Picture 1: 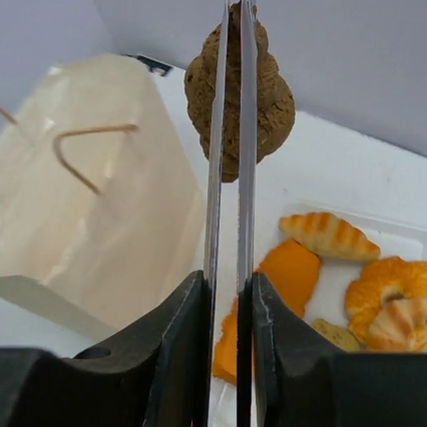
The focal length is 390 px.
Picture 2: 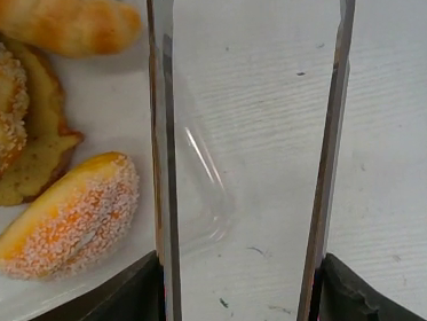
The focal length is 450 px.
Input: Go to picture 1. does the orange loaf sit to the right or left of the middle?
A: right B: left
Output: A
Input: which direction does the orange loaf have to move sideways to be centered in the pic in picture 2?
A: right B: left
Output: A
